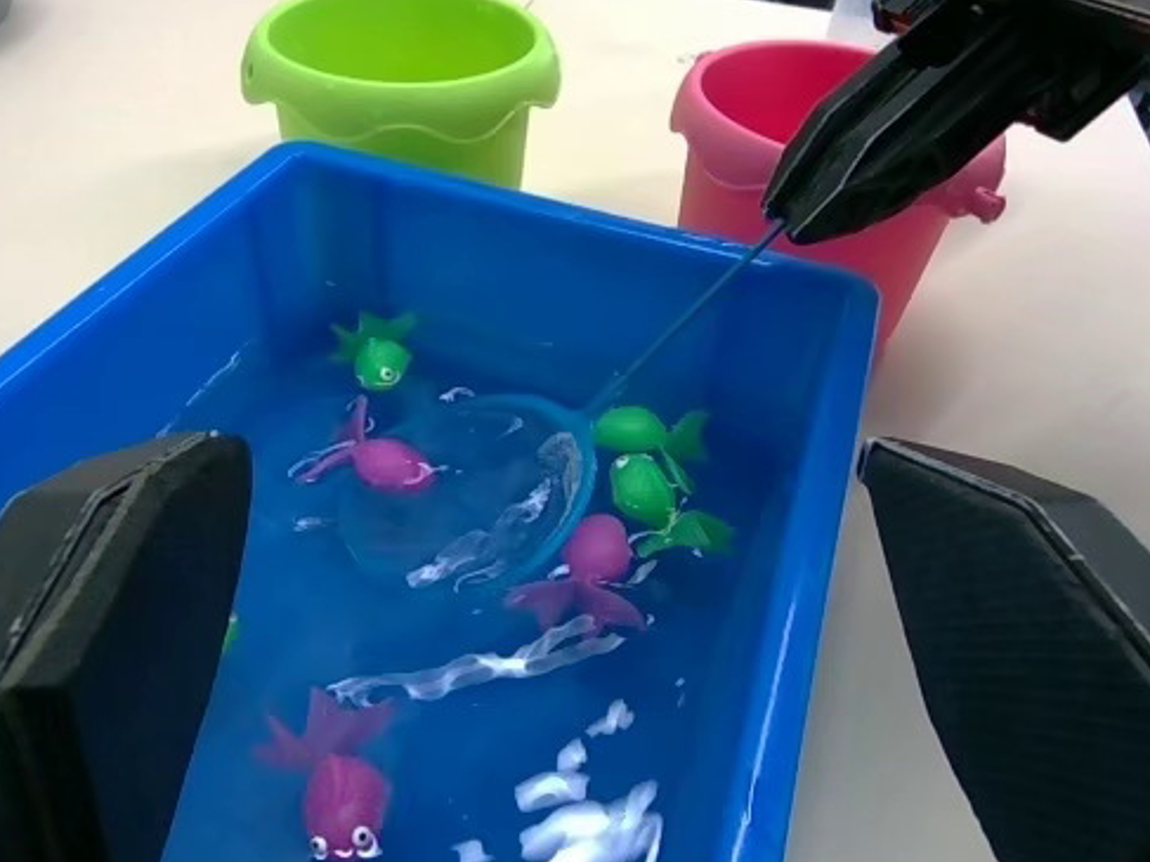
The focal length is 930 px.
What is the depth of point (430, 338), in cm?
31.6
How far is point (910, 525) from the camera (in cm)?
8.9
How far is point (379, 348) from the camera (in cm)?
30.9
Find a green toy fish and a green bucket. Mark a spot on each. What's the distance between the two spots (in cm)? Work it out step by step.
Green toy fish: pixel (379, 353), depth ≈ 30.7 cm
Green bucket: pixel (456, 83), depth ≈ 31.9 cm
Offset across the image ≈ 9.8 cm
Depth offset = 31.9 - 30.7 = 1.2 cm
Total distance = √(offset across the image² + depth offset²) = √(9.8² + 1.2²) = 9.9 cm
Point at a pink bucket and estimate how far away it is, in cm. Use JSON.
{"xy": [747, 95], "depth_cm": 32.8}
